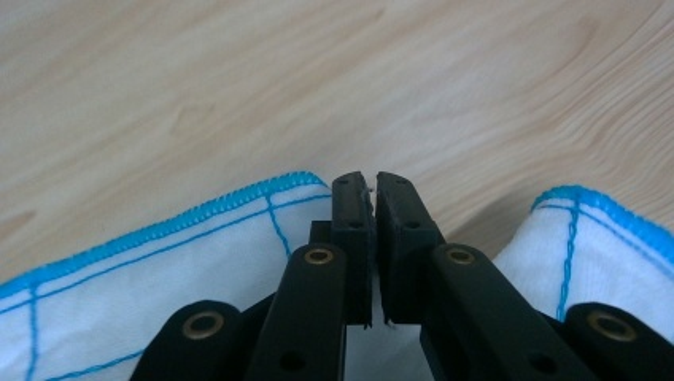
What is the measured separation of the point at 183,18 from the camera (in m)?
0.173

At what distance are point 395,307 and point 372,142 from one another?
3.04 inches

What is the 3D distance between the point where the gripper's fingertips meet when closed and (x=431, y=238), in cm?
3.7

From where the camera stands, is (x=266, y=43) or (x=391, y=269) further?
(x=266, y=43)

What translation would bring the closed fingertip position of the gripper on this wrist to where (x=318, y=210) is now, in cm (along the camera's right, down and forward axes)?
(-1.6, -0.1, 0.4)

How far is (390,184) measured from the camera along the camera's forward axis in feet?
0.328

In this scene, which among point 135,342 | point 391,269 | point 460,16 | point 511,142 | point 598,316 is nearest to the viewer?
point 598,316

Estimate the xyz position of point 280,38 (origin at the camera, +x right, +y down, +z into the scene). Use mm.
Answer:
(-27, -73, 164)

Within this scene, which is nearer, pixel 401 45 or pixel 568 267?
pixel 568 267

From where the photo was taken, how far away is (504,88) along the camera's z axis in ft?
0.482

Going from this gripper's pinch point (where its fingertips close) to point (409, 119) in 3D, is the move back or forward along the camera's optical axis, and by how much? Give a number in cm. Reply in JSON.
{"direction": "forward", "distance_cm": 3.1}

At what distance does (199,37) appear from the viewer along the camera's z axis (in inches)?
6.60

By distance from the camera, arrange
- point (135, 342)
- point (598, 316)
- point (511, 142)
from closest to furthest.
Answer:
point (598, 316), point (135, 342), point (511, 142)

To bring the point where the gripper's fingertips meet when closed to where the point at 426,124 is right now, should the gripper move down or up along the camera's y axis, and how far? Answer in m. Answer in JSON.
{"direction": "up", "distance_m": 0.035}

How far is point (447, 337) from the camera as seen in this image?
2.65 inches

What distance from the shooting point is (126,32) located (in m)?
0.172

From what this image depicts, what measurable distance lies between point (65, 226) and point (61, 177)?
2.3 cm

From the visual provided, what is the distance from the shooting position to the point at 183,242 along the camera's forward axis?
0.383ft

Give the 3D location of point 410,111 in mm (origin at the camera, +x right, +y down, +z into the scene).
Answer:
(31, -33, 146)

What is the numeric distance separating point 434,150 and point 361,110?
0.035m

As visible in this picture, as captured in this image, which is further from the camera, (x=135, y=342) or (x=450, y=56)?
(x=450, y=56)

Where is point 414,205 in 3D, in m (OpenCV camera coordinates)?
(0.020, 0.004, 0.088)

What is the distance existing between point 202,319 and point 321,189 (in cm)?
6.7

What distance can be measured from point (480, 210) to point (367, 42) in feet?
0.300

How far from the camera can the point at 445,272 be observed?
6.8cm

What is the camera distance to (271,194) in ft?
0.398

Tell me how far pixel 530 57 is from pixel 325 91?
9.2 cm
